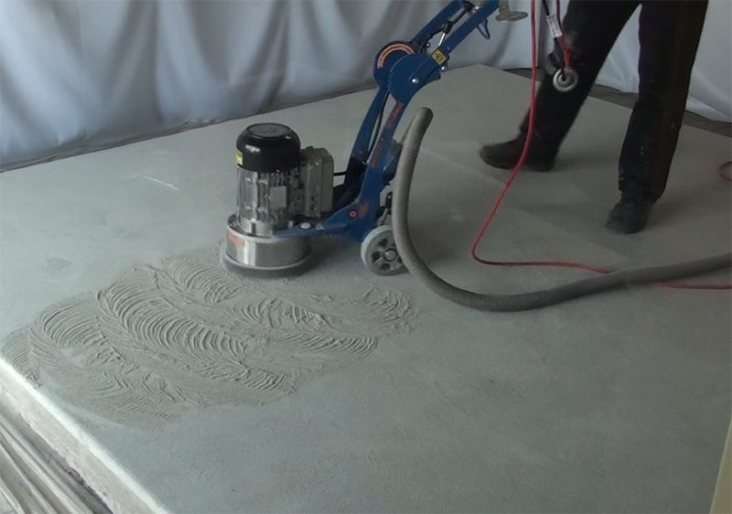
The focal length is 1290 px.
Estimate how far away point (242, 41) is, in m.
5.796
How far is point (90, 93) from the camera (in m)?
5.306
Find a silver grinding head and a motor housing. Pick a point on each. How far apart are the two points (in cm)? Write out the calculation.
Silver grinding head: pixel (263, 251), depth ≈ 416.3 cm
Motor housing: pixel (275, 196), depth ≈ 405.2 cm
Offset across the image ≈ 17.7 cm
Depth offset = 416.3 − 405.2 = 11.1 cm
Total distance = √(offset across the image² + depth offset²) = √(17.7² + 11.1²) = 20.9 cm
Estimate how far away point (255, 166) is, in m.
3.988
